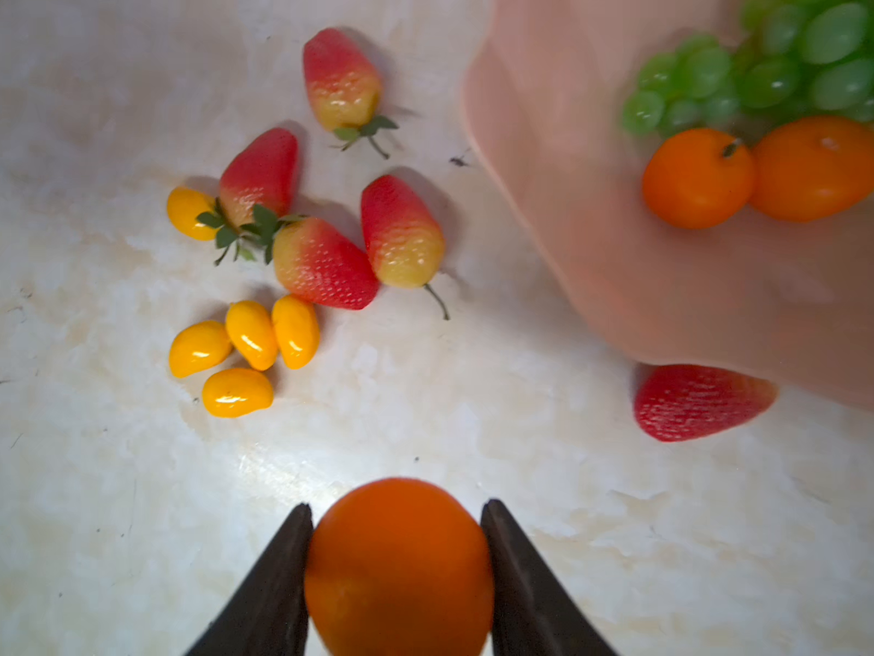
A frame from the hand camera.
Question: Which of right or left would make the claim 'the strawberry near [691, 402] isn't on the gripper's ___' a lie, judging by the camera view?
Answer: right

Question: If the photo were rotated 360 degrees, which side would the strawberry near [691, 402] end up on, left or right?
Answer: right

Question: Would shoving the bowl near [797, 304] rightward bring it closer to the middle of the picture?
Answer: no

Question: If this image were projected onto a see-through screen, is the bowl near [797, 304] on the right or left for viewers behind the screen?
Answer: left

